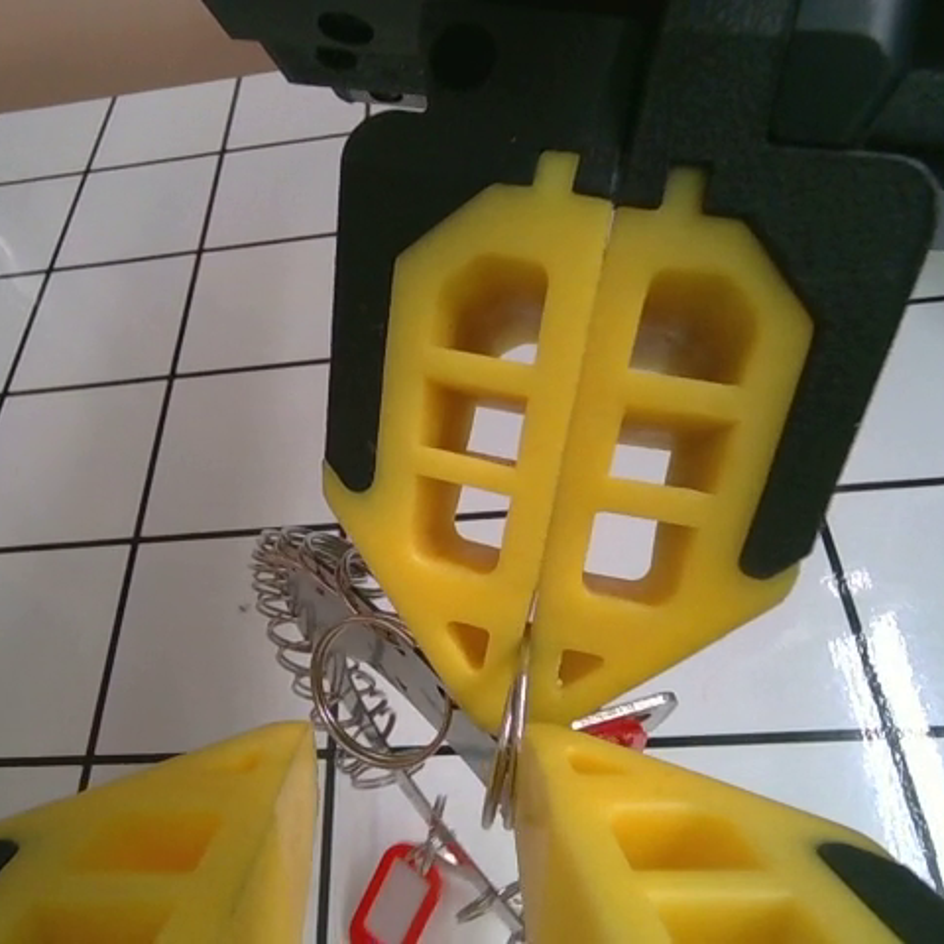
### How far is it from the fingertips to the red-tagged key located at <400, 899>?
I estimate 203 mm.

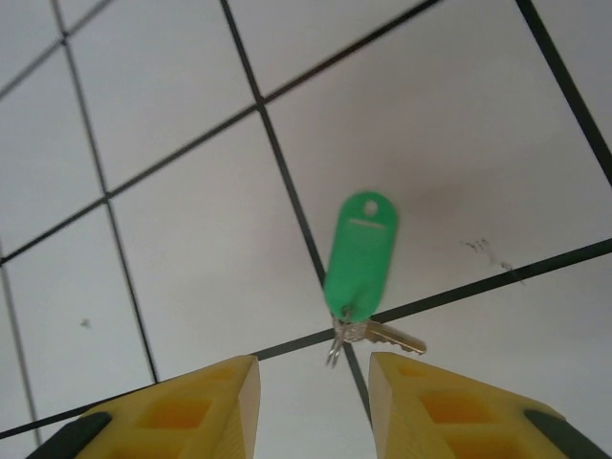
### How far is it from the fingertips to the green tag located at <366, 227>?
I estimate 63 mm.

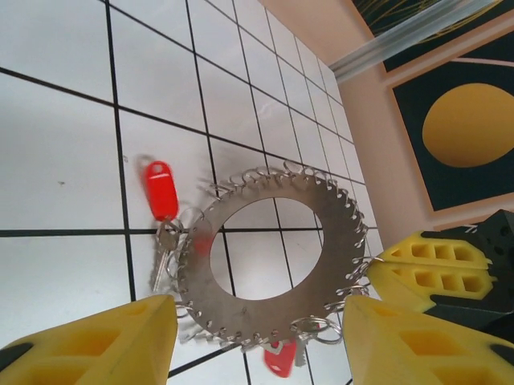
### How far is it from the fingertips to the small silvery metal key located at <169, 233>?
I estimate 169 mm.

